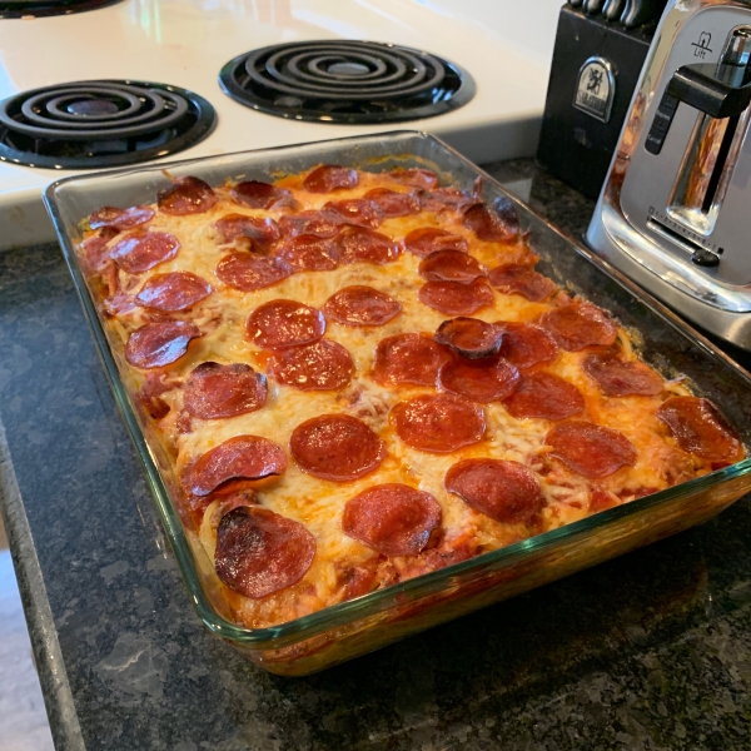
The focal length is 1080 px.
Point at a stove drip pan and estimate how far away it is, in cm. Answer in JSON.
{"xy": [347, 83], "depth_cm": 98.1}
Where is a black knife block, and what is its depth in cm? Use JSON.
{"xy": [580, 128], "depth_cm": 85.8}
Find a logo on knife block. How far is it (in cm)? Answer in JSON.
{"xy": [596, 88], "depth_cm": 82.3}
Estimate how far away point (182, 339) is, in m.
0.681
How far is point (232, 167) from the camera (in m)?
0.828
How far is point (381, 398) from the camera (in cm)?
67.1
